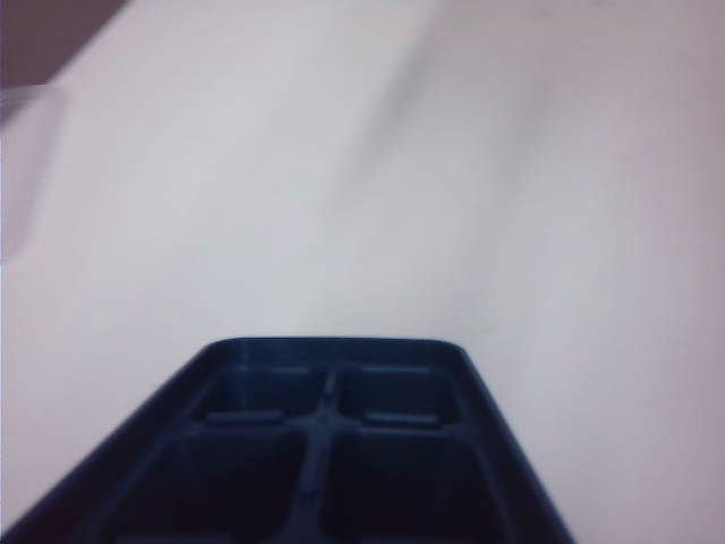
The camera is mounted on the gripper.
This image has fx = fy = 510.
How far off is the surface at (269, 18) from the surface at (681, 27)? Reply in plain English. -> It's about 0.270m.
So how far away from us is the surface at (296, 48) in this picture? Reply in plain English. -> The surface at (296, 48) sits about 0.320m away.
Out of the surface at (681, 27) and the surface at (333, 251), which one is the farther away? Reply in plain English. -> The surface at (681, 27) is more distant.
